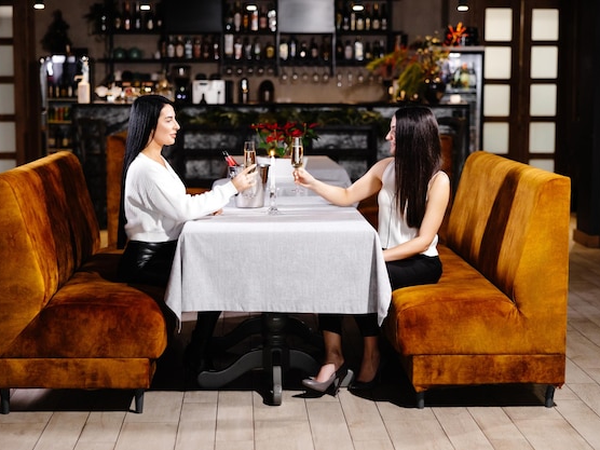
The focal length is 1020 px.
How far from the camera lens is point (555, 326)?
4052 mm

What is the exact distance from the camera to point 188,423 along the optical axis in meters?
3.94

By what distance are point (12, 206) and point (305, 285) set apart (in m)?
1.16

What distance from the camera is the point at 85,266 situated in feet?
15.9

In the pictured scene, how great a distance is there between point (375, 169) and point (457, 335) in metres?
0.98

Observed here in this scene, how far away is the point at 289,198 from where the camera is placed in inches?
195

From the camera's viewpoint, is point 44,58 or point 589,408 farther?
point 44,58

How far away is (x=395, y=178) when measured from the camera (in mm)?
4338

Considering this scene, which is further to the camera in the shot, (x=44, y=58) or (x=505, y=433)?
(x=44, y=58)

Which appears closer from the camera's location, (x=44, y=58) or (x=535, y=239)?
(x=535, y=239)

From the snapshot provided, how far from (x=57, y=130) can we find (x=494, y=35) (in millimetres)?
5339

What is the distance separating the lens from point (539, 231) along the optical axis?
4036mm

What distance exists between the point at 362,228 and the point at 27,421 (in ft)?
4.93

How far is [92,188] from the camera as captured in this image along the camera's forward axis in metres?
9.80

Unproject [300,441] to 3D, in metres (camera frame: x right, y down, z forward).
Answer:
(0.00, 0.79, 3.73)

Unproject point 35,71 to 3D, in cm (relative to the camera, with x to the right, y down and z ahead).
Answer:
(-321, -186, 1231)

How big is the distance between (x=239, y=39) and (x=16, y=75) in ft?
9.25

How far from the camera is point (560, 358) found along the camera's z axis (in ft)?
13.3

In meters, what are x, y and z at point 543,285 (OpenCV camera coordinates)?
(0.97, 0.24, 4.06)

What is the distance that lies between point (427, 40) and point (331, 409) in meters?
7.83

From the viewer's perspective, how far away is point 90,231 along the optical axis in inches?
206
